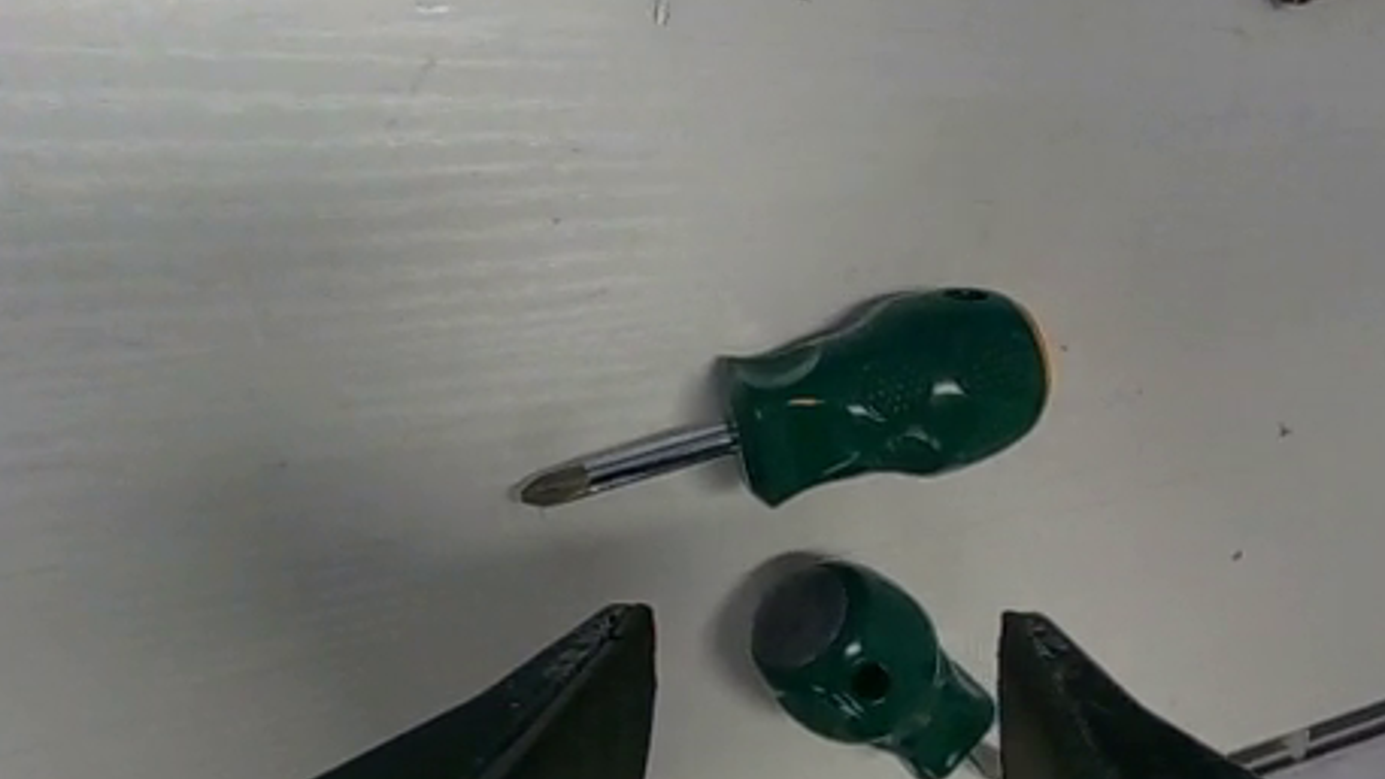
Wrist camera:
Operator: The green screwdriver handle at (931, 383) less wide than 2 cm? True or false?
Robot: false
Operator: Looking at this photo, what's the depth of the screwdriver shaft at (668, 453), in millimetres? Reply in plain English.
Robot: From where the picture was taken, the screwdriver shaft at (668, 453) is about 223 mm away.
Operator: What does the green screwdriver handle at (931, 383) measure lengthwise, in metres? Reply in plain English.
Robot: The length of the green screwdriver handle at (931, 383) is about 0.059 m.
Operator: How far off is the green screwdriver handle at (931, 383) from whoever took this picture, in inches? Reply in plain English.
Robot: The green screwdriver handle at (931, 383) appears at a camera distance of 8.4 in.
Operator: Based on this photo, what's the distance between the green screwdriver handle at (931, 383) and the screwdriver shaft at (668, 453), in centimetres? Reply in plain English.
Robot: The real-world distance between the green screwdriver handle at (931, 383) and the screwdriver shaft at (668, 453) is approximately 5.1 cm.
